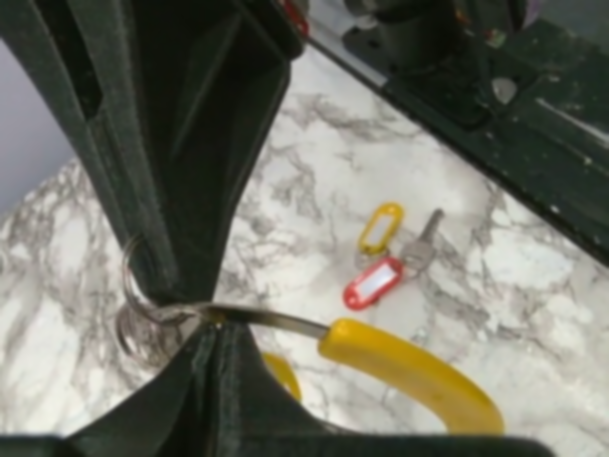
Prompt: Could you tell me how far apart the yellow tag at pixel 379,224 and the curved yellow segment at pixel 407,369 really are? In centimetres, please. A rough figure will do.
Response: 28

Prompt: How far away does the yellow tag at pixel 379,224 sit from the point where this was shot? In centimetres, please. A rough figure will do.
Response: 45

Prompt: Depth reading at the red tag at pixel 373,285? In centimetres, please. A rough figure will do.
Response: 42

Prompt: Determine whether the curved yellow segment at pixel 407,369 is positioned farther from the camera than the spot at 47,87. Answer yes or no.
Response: yes

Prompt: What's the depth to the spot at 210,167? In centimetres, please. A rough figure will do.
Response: 15

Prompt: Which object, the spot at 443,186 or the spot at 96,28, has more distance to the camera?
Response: spot at 443,186

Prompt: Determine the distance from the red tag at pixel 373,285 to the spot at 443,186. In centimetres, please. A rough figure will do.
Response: 10

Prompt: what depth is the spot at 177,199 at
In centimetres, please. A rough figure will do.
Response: 14

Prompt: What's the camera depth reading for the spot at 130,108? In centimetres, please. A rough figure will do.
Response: 13

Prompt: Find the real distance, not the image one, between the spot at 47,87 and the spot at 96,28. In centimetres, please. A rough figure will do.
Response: 2

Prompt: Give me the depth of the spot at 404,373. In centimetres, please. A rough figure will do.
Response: 17

